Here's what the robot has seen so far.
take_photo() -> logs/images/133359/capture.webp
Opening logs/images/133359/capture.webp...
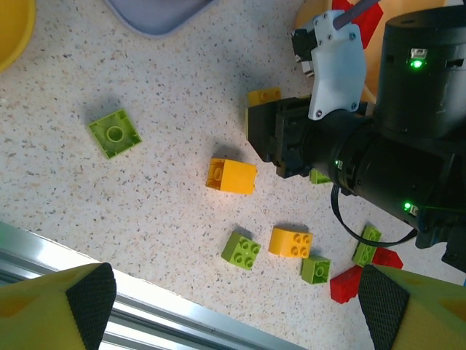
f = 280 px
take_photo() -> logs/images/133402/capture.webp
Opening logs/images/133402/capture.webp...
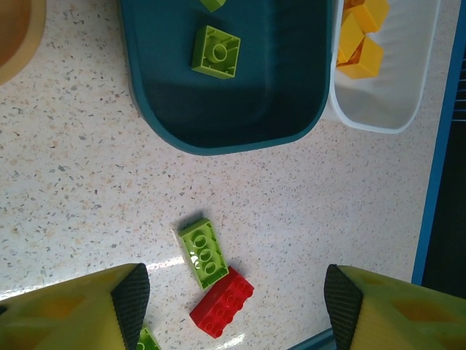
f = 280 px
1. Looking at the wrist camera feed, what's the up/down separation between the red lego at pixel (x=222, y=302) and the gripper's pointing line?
Estimate: 168 mm down.
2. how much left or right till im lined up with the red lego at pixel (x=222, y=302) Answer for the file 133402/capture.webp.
Something like 14 mm left.
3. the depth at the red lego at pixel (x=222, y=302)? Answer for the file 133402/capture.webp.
Depth: 281 mm.
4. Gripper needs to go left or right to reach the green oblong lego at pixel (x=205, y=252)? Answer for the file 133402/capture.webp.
Looks like left.
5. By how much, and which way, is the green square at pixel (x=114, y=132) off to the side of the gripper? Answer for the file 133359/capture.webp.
102 mm left.
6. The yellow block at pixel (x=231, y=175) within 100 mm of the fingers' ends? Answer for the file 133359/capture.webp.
no
